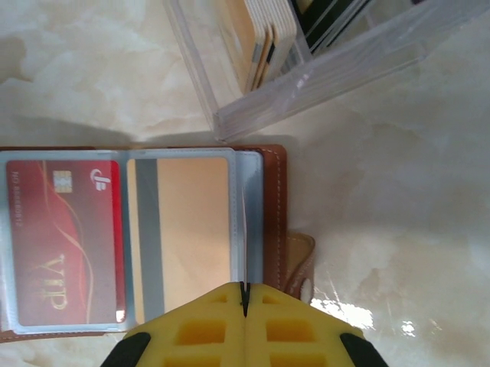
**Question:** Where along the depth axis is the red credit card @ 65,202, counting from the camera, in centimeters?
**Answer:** approximately 14.9 cm

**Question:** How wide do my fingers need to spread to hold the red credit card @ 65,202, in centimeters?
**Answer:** approximately 5.5 cm

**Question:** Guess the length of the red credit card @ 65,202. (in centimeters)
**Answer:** approximately 8.5 cm

